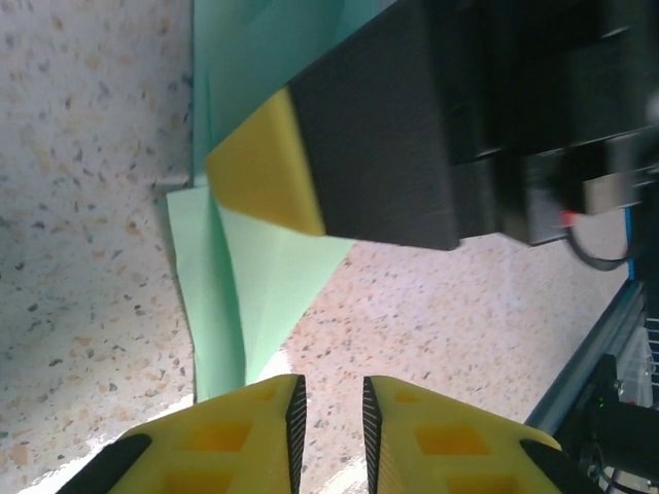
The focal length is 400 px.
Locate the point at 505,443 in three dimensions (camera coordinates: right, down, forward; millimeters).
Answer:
(27, 30, 61)

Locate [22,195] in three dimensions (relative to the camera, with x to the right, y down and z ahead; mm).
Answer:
(-79, -13, 102)

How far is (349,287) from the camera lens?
0.595 feet

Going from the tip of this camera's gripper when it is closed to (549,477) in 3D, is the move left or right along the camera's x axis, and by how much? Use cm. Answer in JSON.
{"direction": "right", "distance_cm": 2.9}

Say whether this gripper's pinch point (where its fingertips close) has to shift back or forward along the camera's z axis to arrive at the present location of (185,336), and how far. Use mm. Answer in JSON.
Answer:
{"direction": "forward", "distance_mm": 37}

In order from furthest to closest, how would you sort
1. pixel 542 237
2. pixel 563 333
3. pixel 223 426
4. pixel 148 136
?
pixel 563 333 > pixel 148 136 > pixel 542 237 > pixel 223 426

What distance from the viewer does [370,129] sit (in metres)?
0.088

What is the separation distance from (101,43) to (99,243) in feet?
0.188

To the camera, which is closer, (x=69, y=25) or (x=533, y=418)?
(x=69, y=25)

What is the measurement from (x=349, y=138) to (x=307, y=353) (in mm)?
103

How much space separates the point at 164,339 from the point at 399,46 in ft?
0.348

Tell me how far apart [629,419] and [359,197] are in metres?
0.420

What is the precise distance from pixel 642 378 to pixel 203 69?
71.3cm

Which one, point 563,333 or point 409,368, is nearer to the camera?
point 409,368

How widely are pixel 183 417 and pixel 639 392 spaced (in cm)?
71.5

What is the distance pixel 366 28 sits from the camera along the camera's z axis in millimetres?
84

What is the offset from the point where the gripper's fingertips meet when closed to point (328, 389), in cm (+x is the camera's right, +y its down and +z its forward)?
(-0.1, 2.7, 7.9)

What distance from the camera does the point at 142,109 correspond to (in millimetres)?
122

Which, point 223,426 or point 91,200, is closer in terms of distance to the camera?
point 223,426

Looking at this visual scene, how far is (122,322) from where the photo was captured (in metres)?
0.117

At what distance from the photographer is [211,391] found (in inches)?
5.37

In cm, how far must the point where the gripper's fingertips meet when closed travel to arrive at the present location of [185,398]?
6.3

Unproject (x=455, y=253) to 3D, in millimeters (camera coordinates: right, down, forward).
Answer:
(76, 4, 243)

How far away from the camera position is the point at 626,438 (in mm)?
358

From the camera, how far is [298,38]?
0.161 m

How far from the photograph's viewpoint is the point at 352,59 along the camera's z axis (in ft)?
0.278

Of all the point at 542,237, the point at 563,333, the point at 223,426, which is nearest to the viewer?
the point at 223,426
